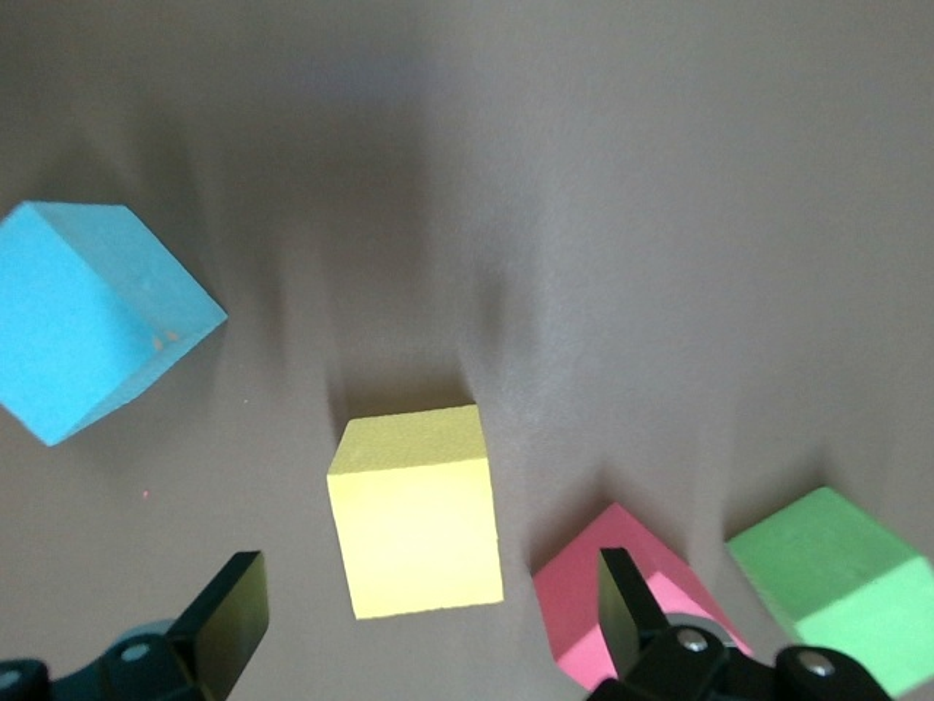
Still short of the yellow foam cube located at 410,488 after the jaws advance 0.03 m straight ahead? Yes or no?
Yes
